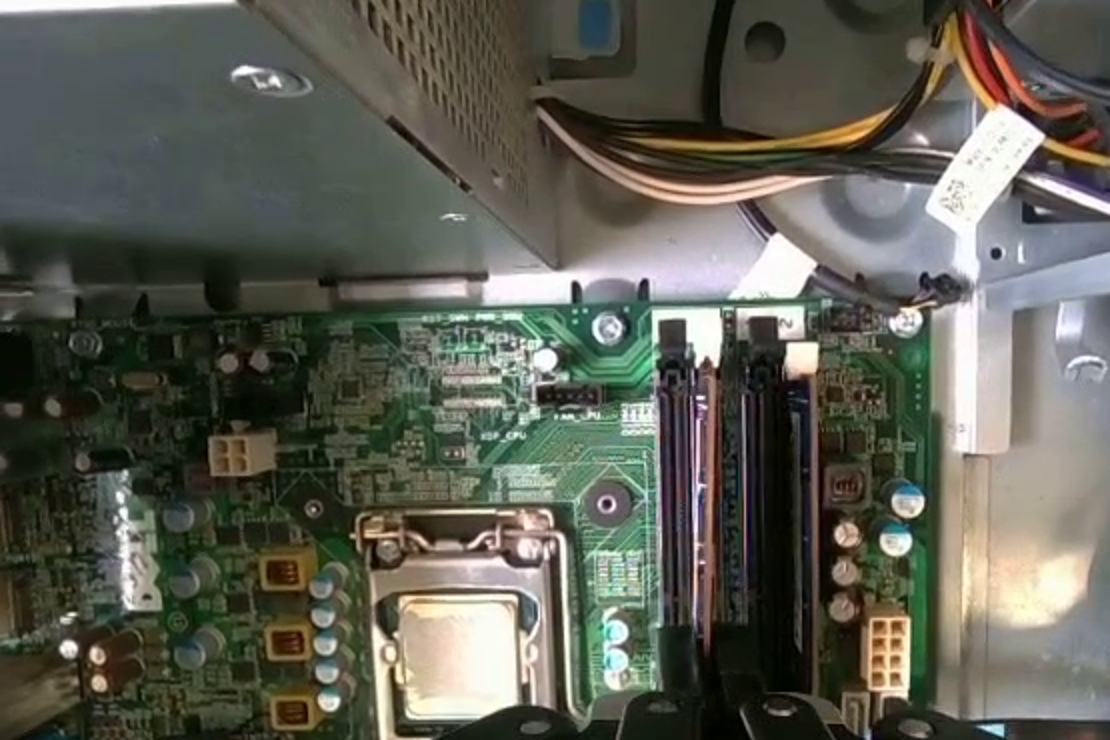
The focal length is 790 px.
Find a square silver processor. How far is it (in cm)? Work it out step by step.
Pixel: (455, 675)
Edge pixels: (401, 658), (521, 658)
Apparent span = 521 - 401 = 120 px
Real span ≈ 3.0 cm
Distance = focal length · real span / apparent span = 790 · 3.0 / 120 = 19.8 cm
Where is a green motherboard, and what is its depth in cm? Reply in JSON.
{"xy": [323, 537], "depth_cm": 20.1}
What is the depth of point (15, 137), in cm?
7.9
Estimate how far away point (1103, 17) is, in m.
0.144
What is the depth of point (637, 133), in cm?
18.1
